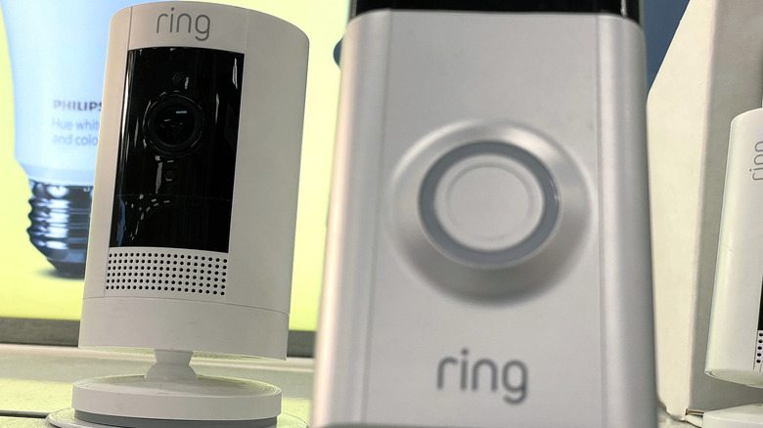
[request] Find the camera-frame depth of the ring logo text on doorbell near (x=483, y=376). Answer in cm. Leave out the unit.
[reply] 21.0
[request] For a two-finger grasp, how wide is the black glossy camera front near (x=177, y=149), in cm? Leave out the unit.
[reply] 3.3
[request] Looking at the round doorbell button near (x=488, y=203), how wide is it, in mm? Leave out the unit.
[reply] 27
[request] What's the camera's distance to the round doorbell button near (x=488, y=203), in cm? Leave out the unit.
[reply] 21.6
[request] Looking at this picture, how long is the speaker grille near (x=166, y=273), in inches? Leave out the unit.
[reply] 1.3
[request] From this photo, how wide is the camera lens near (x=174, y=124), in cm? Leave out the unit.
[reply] 1.7
